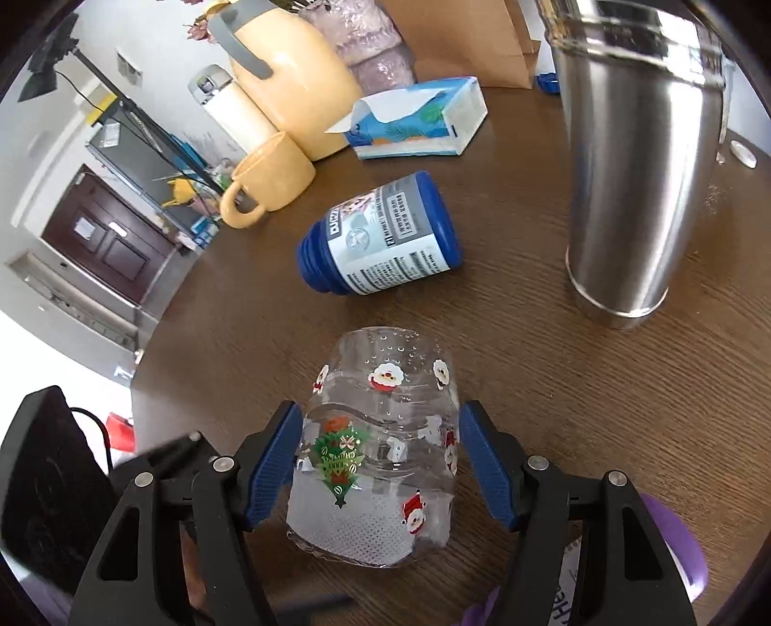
I'm trying to figure out which is smaller in real life, the blue-lidded jar or the yellow mug. Which is it? the blue-lidded jar
Thinking about the yellow mug, would the blue-lidded jar need to go farther away from the camera or closer to the camera to end up in the same spot? farther
